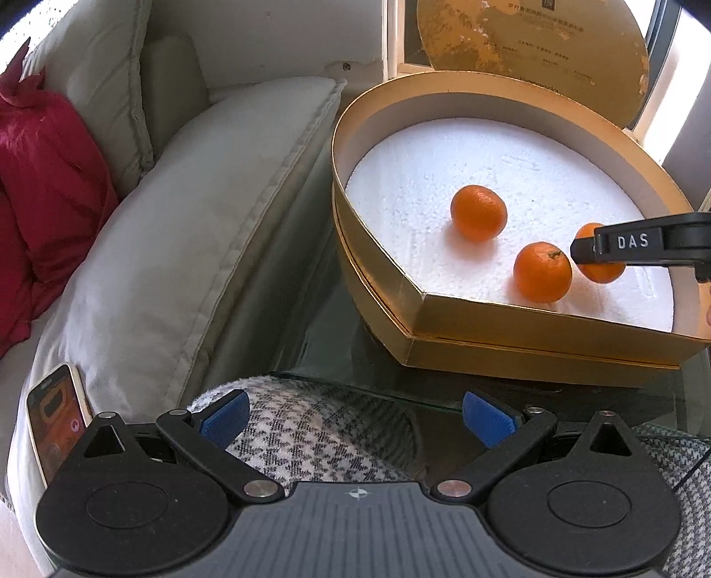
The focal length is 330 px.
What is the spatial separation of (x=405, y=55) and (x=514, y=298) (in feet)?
1.598

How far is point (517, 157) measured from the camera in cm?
29.5

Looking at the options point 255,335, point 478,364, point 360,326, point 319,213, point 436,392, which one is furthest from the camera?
point 319,213

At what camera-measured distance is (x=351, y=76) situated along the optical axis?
420mm

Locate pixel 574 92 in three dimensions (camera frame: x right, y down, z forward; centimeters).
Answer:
(28.9, -29.4, 30.1)

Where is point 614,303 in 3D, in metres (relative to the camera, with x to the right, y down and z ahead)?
(0.208, -0.006, 0.212)

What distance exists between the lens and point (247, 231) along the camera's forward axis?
273mm

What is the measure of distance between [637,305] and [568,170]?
17.1 centimetres

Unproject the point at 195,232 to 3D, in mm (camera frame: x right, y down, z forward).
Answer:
(-145, -70, 261)

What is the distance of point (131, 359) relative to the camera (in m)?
0.213

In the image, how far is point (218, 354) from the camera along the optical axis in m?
0.270

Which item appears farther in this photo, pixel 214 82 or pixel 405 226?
pixel 214 82

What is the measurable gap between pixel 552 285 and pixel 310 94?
35.5 centimetres

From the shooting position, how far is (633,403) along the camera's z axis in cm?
19.1

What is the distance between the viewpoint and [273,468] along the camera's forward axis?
171 mm

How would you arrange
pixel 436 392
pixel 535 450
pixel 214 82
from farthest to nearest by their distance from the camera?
pixel 214 82 > pixel 436 392 > pixel 535 450

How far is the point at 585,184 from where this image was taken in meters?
0.280

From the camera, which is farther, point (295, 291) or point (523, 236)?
point (295, 291)

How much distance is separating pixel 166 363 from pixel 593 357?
296 millimetres

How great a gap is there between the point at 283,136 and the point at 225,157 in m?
0.066

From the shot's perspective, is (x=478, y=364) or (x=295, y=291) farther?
(x=295, y=291)

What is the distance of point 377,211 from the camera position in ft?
0.839

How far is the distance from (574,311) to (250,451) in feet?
0.793
